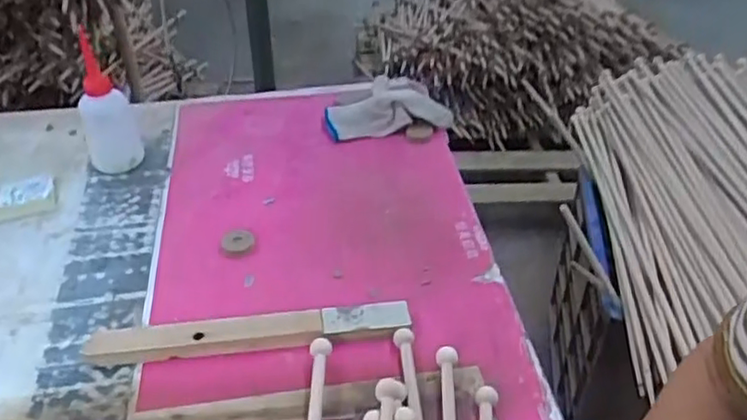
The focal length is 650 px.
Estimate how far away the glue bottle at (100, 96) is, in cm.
78.9
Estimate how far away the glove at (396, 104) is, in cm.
89.7
